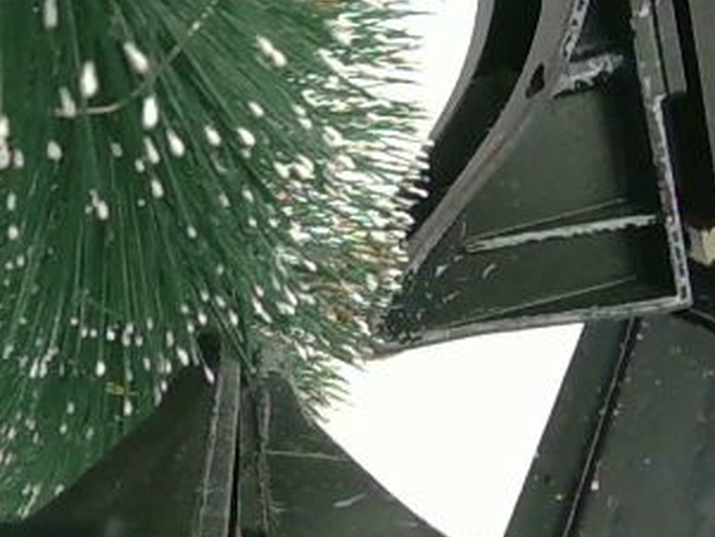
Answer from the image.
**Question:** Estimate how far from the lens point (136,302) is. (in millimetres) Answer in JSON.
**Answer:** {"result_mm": 129}

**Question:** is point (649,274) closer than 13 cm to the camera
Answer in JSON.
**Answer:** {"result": false}

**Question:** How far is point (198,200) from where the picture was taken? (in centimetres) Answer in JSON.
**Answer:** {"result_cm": 12.3}

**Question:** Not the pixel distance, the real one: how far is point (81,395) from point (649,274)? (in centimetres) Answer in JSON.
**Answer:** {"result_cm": 16.1}

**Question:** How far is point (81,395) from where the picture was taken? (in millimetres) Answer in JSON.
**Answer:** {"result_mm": 140}

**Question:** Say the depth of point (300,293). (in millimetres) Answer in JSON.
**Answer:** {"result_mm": 145}

